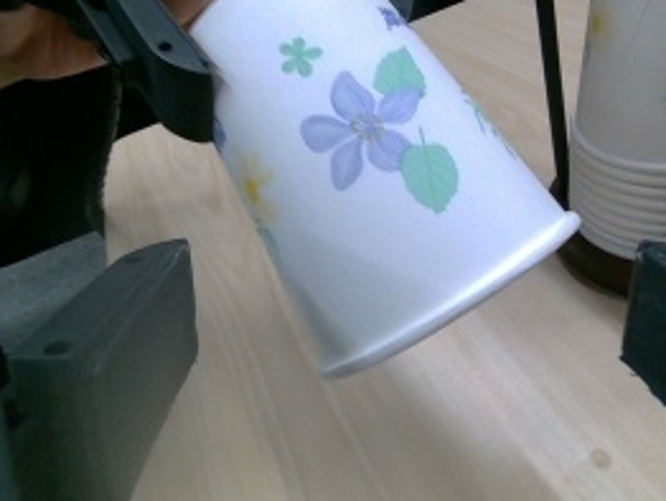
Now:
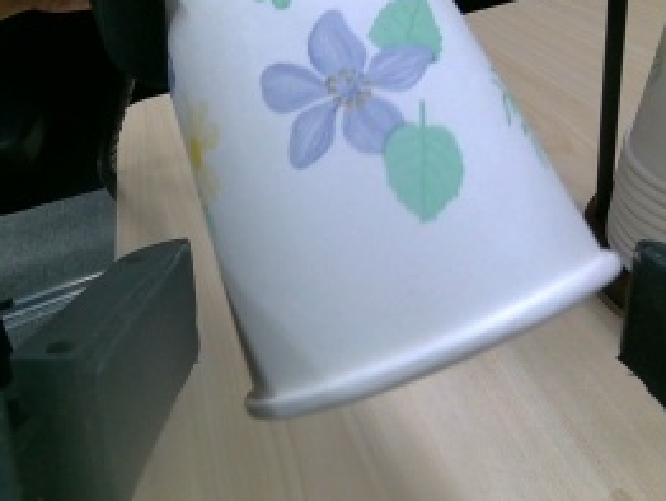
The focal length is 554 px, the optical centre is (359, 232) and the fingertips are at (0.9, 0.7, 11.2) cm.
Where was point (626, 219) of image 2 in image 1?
[585, 196]
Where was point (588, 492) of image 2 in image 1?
[568, 454]
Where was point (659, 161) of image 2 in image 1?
[604, 138]
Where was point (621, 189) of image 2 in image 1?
[576, 169]
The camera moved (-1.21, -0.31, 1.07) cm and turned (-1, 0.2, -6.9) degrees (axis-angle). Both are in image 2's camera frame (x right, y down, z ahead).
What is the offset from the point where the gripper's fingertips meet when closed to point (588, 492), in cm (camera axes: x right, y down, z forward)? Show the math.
Match in image 1: (568, 454)
Lens distortion: small
With the camera's turn undone = (568, 454) rotated by (1, -0.2, 6.9) degrees = (537, 466)
Parallax in x = 537 - 588 = -51 px
Pixels from centre = 537 - 359 = 178 px
Depth = (focal length × move right - pixels from centre × move ahead) / parallax = (554 × (-1.21) - 178 × 1.07) / (-51) = (-670.34 - 190.46) / (-51) = -860.8 / (-51) = 16.9 cm
Right of the camera = (x - centre x) × depth / focal length = (588 - 359) × 16.9 / 554 = 7.0 cm
Down from the camera = (y - centre y) × depth / focal length = (492 - 232) × 16.9 / 554 = 7.9 cm
From the fingertips = (right, down, depth) - fingertips = (7.0, 7.9, 16.9) - (0.9, 0.7, 11.2) = (6.1, 7.2, 5.7) cm
Between the fingers? no
